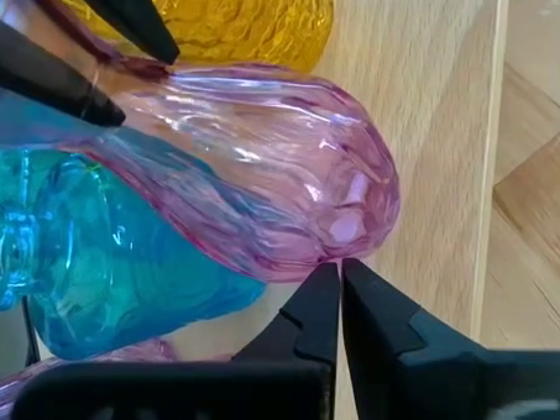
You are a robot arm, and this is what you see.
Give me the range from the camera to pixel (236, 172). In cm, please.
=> 9.5
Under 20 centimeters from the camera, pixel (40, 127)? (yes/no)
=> Yes
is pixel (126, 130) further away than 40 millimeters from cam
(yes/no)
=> Yes
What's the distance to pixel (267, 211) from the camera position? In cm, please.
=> 9.8
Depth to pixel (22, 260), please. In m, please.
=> 0.125
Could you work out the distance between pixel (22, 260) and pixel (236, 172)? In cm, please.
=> 7.8
